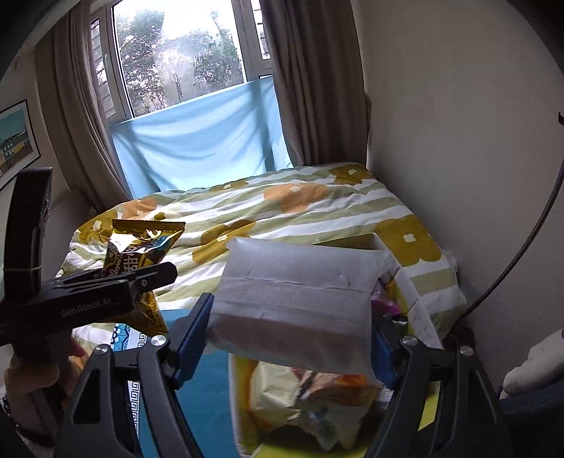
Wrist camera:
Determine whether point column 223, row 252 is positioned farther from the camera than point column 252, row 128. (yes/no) No.
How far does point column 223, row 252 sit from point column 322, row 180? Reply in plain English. Around 0.62 m.
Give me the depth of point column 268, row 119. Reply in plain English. Around 1.28 m.
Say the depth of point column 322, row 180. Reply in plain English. Its depth is about 1.07 m.
